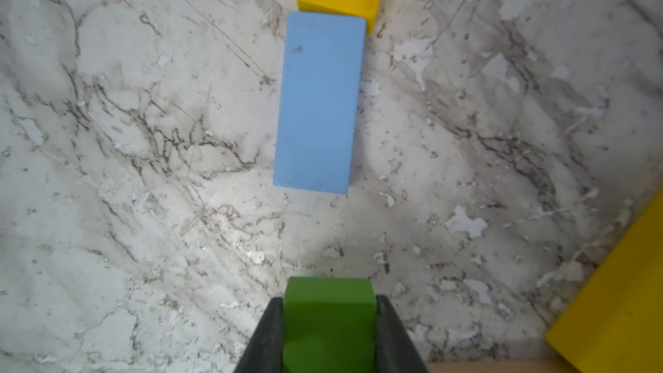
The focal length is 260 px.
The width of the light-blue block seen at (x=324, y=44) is 2.8 cm.
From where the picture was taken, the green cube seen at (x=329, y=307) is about 8.0 cm away.
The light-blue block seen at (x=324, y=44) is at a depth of 9.5 cm.
